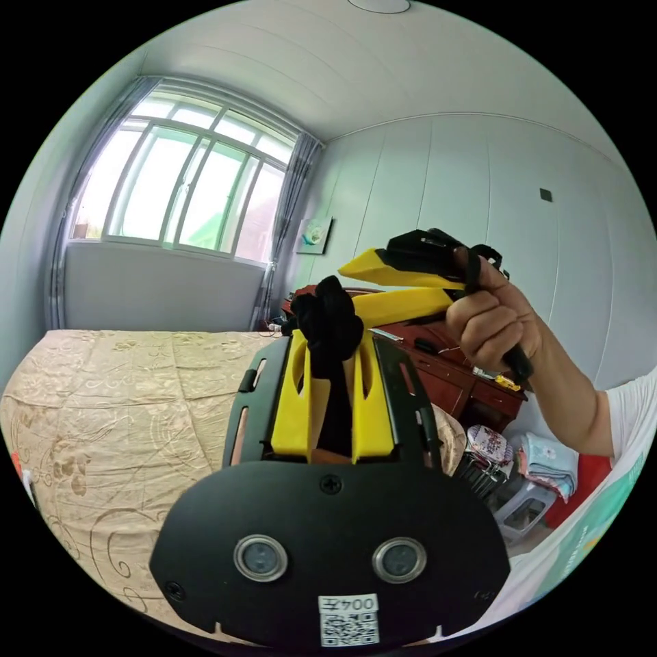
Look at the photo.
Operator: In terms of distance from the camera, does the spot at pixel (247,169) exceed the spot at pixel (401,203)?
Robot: Yes.
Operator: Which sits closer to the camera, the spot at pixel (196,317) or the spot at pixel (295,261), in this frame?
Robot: spot at pixel (196,317)
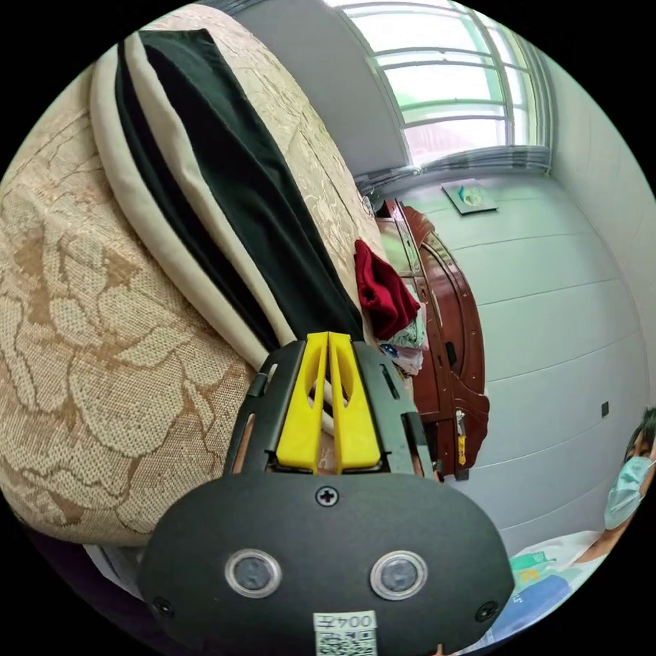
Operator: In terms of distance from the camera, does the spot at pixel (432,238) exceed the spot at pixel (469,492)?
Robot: Yes.
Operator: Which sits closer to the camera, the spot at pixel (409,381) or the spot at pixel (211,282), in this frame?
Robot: spot at pixel (211,282)
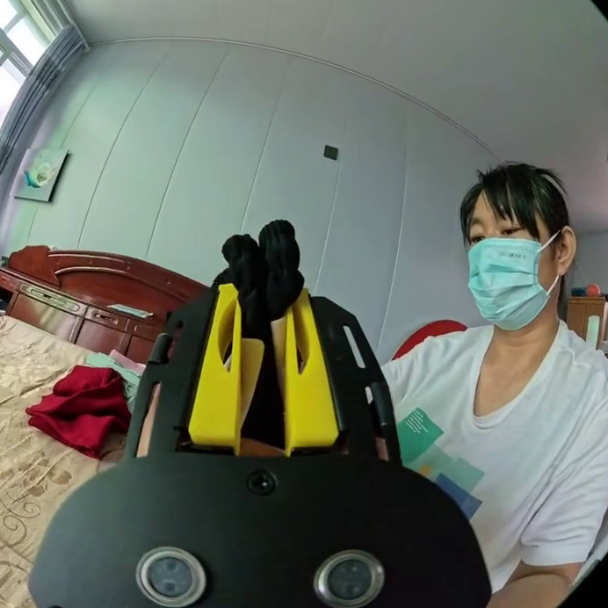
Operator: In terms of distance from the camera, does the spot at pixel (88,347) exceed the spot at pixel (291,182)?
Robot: No.
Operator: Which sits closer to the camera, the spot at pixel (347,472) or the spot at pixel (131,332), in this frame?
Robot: spot at pixel (347,472)
